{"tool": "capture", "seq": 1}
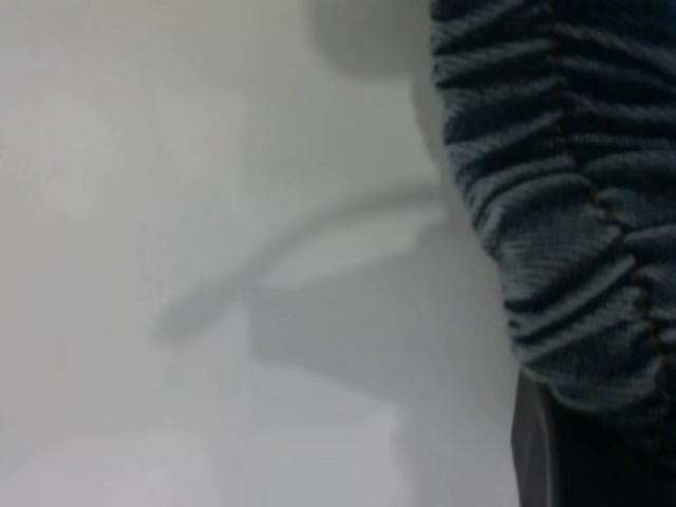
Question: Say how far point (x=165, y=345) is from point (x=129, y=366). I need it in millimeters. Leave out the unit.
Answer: 10

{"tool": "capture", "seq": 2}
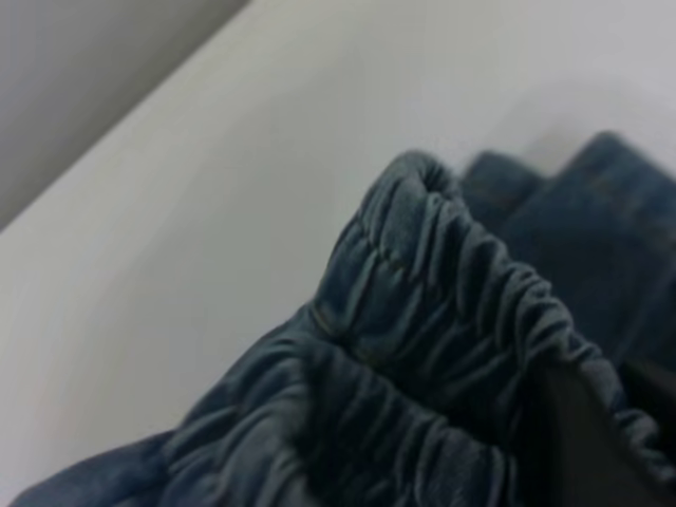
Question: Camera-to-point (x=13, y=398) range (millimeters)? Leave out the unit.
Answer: 268

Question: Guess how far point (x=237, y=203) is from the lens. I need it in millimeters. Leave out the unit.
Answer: 268

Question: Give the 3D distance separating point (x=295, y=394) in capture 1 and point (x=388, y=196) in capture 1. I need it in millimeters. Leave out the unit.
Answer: 51

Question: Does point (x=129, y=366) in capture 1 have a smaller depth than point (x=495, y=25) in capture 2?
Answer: Yes.

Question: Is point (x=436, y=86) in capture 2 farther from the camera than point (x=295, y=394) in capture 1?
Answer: Yes.

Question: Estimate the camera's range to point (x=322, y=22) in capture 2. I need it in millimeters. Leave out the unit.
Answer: 282

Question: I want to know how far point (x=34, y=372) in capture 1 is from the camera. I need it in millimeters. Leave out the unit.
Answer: 153

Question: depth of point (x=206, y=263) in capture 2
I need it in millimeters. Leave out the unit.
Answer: 264

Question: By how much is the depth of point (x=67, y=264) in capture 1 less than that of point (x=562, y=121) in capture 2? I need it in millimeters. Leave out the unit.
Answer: 100

